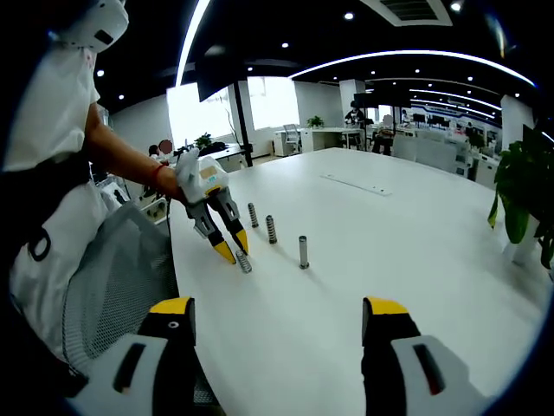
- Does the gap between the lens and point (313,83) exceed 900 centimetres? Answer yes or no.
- no
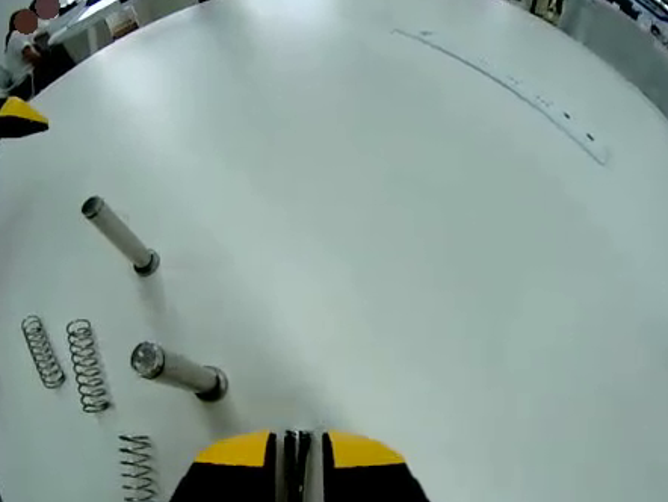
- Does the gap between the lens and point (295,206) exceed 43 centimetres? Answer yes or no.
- no
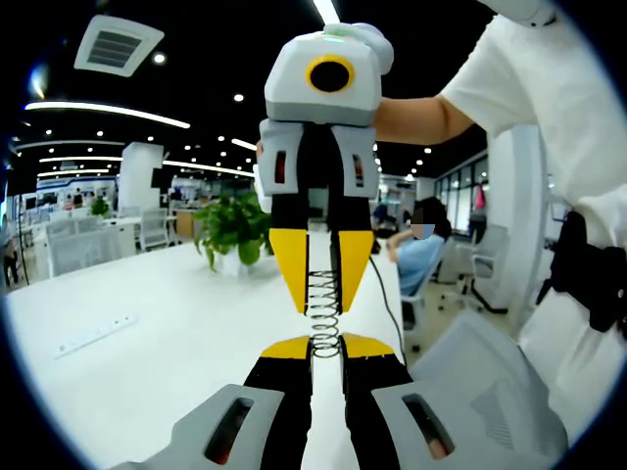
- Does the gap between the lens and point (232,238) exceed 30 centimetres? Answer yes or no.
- yes
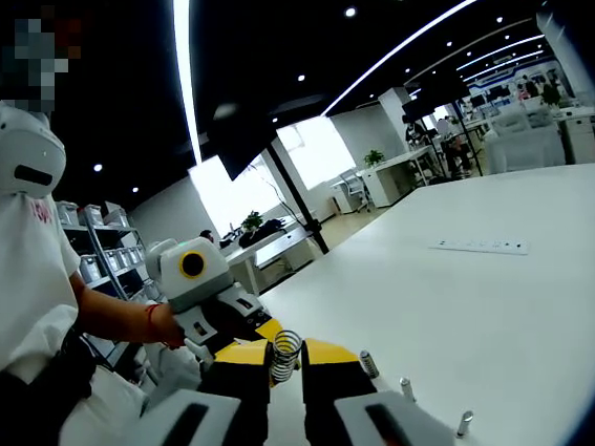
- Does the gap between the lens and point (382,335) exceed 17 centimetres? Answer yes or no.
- yes
